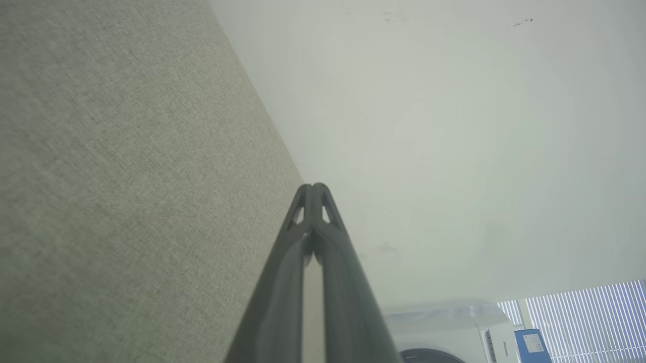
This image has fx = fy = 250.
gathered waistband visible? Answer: no
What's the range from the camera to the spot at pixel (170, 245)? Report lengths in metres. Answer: 0.171 m
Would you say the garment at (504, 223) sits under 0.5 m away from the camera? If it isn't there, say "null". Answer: null
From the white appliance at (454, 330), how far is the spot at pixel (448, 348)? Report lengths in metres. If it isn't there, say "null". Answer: 0.082 m
